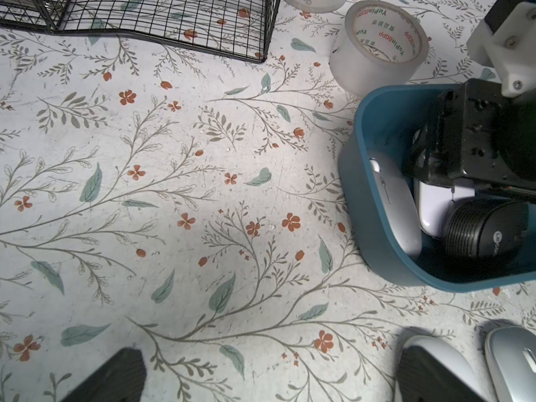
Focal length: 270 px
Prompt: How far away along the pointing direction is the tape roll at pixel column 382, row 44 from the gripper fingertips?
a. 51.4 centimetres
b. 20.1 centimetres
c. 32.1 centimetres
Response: c. 32.1 centimetres

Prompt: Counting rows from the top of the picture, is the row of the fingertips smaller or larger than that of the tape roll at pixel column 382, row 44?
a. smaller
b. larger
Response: b. larger

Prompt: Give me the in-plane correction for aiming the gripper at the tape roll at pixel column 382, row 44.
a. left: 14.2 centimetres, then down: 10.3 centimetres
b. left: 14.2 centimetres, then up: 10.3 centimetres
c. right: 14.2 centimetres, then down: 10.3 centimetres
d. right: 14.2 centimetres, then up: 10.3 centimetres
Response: d. right: 14.2 centimetres, then up: 10.3 centimetres

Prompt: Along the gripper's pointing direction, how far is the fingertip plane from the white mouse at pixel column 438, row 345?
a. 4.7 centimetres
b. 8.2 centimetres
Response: b. 8.2 centimetres

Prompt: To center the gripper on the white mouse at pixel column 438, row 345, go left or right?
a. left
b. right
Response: b. right

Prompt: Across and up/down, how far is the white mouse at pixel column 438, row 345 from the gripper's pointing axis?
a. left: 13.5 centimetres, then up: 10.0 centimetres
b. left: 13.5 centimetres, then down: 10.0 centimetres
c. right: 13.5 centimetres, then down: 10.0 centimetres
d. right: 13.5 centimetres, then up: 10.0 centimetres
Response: c. right: 13.5 centimetres, then down: 10.0 centimetres

